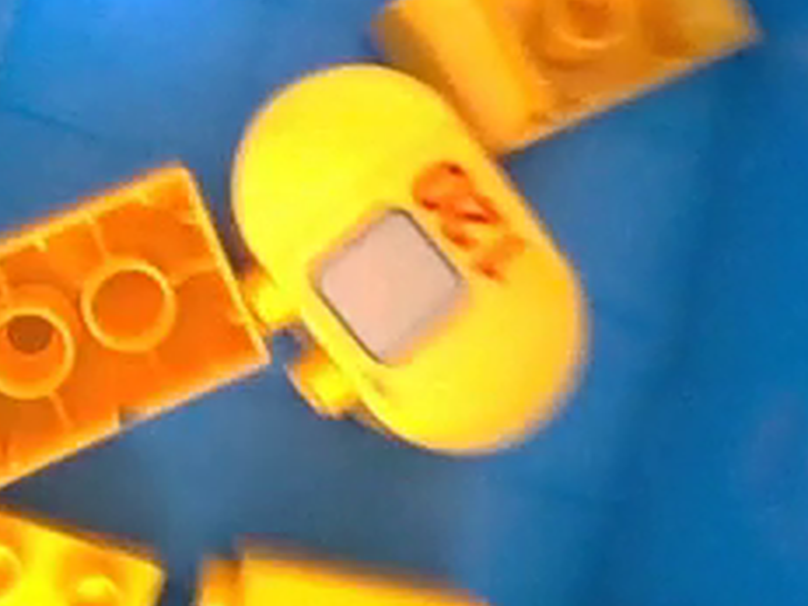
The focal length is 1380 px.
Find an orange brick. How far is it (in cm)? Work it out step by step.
Position in the image: (75, 327)
Endpoints: (28, 227), (119, 425)
Apparent size = sqrt((119 - 28)**2 + (425 - 227)**2) = 218 px
Physical size ~ 3.2 cm
Depth = focal length * physical size / apparent size = 1380 * 3.2 / 218 = 20.3 cm
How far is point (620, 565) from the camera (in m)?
0.23
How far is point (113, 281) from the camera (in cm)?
20.3
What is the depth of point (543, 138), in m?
0.25
